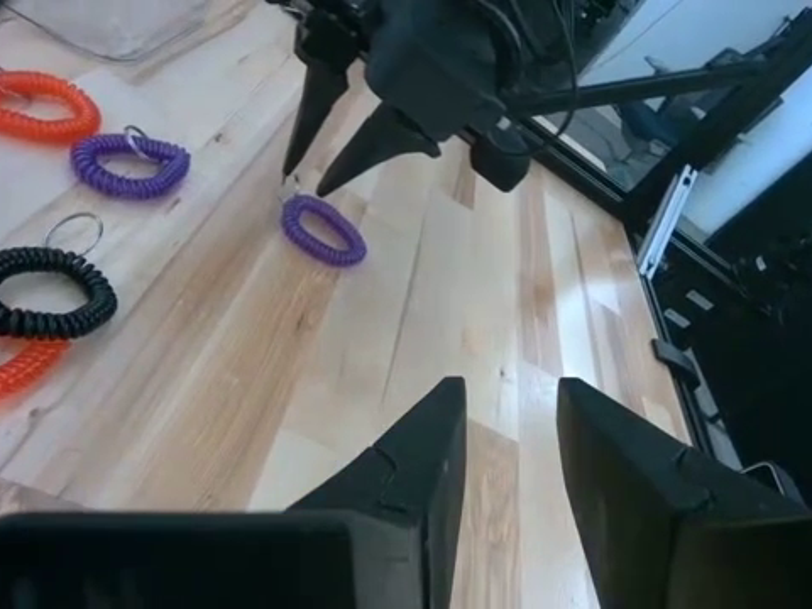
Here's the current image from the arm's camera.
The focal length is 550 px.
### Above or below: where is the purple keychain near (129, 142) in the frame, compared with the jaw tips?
above

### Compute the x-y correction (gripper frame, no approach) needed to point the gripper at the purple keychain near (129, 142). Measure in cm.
left by 18.7, then up by 4.0

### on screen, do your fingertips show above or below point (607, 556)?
above

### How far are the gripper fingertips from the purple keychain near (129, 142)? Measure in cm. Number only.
27.7

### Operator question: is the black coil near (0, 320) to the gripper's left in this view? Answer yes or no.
yes

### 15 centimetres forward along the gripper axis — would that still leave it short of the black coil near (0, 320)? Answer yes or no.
no

